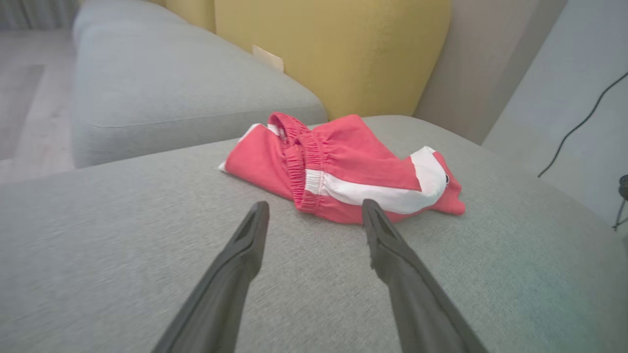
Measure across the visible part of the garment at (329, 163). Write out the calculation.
Real size ≈ 23.1 cm
Edges: (249, 128), (432, 209)
Apparent size = sqrt((432 - 249)^2 + (209 - 128)^2) = 200 px
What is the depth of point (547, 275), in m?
0.241
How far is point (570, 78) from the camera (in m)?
0.682
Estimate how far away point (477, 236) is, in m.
0.258
